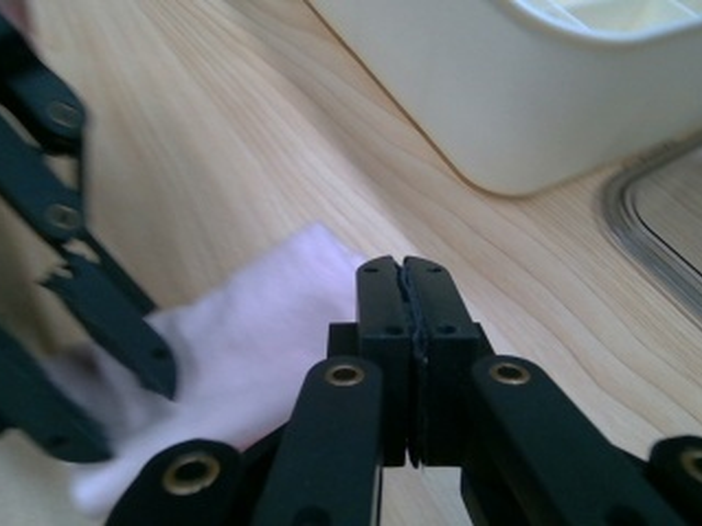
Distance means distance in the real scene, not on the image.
Measure the straight-line distance from point x=257, y=218 to point x=442, y=428. Round it.
=> 5 inches
How far away from the viewer does point x=442, y=428 sit? Round it.
=> 3 inches
Given 3.7 inches, is point x=380, y=112 nearer the camera than that?
=> No
